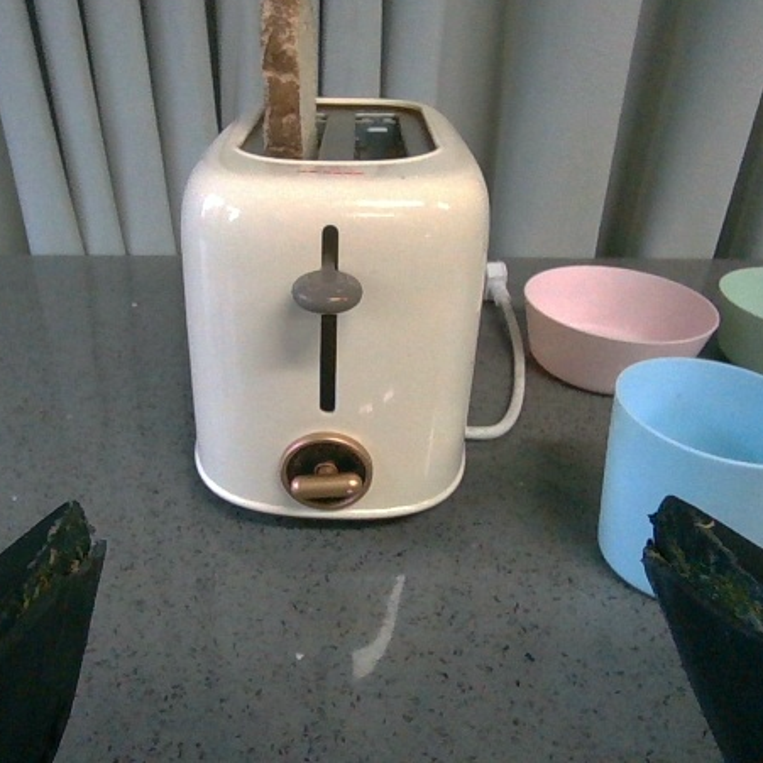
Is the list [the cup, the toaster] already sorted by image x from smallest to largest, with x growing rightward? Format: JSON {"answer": "no"}
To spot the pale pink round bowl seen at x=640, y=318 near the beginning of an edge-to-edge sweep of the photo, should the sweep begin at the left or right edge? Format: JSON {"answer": "right"}
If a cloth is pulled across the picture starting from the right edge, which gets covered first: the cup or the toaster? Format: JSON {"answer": "the cup"}
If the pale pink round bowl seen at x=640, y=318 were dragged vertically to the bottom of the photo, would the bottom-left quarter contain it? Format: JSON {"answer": "no"}
